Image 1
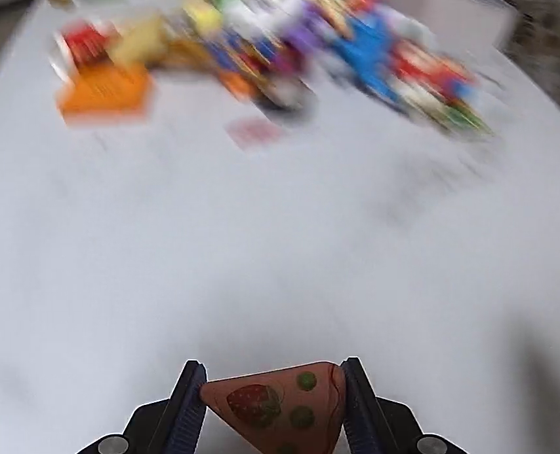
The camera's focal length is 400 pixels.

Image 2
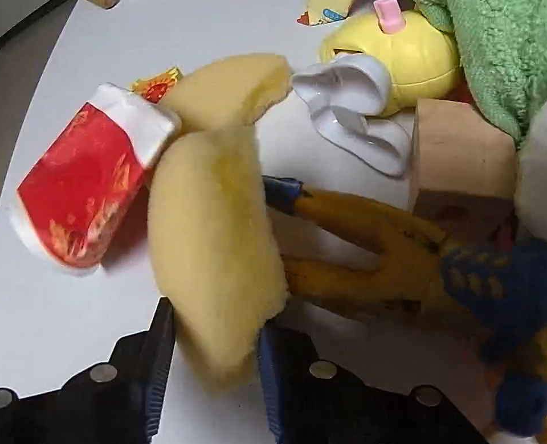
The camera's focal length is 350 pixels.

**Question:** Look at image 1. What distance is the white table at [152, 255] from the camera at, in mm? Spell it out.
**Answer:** two hundred sixty-one millimetres

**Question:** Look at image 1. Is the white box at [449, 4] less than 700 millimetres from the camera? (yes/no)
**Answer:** yes

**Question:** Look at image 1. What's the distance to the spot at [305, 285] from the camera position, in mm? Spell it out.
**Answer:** two hundred sixty-one millimetres

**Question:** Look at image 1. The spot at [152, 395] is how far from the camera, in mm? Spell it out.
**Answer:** two hundred three millimetres

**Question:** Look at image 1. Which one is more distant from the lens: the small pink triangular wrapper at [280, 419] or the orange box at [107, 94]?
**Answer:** the orange box

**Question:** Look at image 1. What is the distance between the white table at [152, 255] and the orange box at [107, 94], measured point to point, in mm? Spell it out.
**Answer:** one hundred seventy-nine millimetres

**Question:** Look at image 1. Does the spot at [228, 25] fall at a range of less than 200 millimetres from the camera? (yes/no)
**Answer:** no

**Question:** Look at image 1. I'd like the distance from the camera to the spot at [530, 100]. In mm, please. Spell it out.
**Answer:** five hundred fifteen millimetres

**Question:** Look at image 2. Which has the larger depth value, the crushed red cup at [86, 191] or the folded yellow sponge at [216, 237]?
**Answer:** the crushed red cup

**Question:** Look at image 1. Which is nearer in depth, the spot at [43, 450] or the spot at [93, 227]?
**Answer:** the spot at [43, 450]

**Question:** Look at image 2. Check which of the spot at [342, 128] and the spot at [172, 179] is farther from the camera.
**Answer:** the spot at [342, 128]

